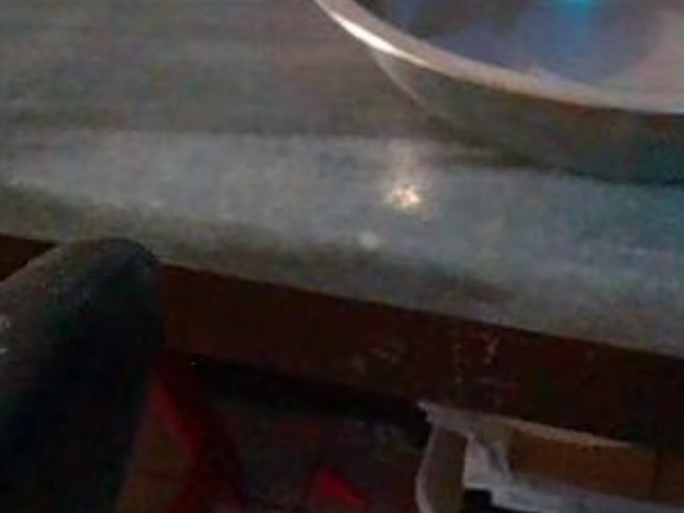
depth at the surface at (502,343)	7.0 inches.
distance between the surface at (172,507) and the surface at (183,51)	27.0 inches.
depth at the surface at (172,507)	33.6 inches.
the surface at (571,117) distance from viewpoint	6.1 inches.
